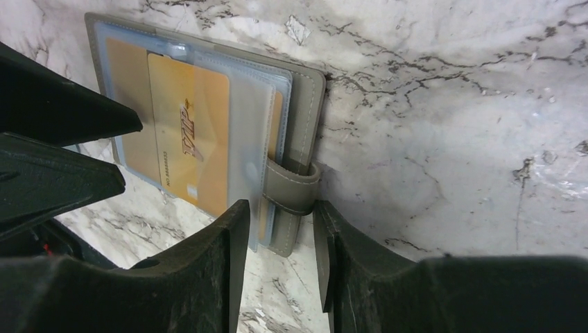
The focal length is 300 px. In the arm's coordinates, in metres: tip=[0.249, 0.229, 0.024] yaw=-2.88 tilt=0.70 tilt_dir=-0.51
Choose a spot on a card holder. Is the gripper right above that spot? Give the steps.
Card holder: pixel (266, 177)
Spot straight below the gripper: (282, 205)
Error right in the picture ≈ -0.006 m
Error up in the picture ≈ 0.015 m
Picture right, in the arm's axes = (cos(yaw), sin(yaw)) = (cos(-2.88), sin(-2.88)) = (-0.966, -0.259)
Picture up, in the arm's axes = (-sin(yaw), cos(yaw)) = (0.259, -0.966)
Move = error right × picture right + error up × picture up = -0.006 × (-0.966, -0.259) + 0.015 × (0.259, -0.966) = (0.010, -0.013) m
New position = tip + move = (0.249, 0.229) + (0.010, -0.013) = (0.259, 0.216) m
Distance to move = √(0.010² + (-0.013)²) = 0.016 m
Lined up (within 0.02 m)? 0.016 < 0.02, so yes
